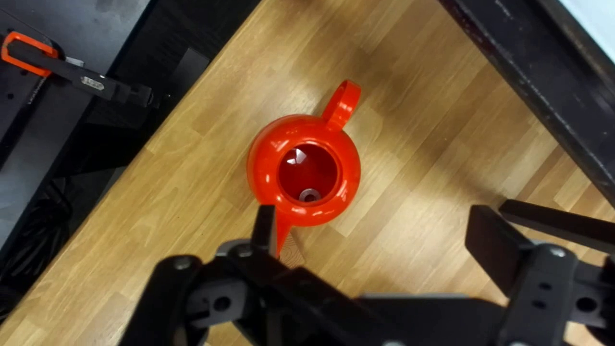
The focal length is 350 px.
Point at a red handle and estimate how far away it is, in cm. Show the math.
Position in the image: (340, 107)
Edge pixels: (328, 129), (354, 83)
Size in the image = √((354 − 328)² + (129 − 83)²) = 53 px
Physical size ≈ 4.2 cm
Depth = focal length × physical size / size in the image = 350 × 4.2 / 53 = 27.7 cm
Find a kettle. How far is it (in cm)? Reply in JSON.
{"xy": [304, 164], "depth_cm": 36.1}
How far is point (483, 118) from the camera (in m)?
0.39
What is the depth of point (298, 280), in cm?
9.3
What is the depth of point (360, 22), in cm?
36.7
